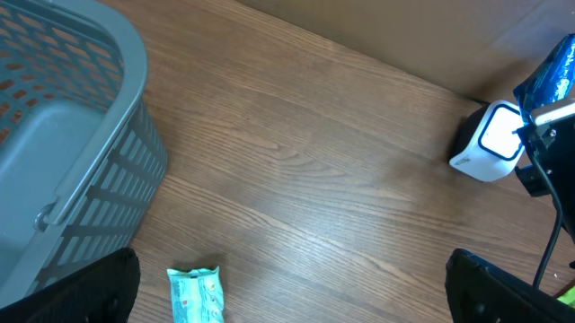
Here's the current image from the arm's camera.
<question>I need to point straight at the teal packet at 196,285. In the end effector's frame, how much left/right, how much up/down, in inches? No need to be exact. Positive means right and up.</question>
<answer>-5, -10</answer>
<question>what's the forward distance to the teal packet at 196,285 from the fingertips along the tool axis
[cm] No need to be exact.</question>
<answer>22</answer>
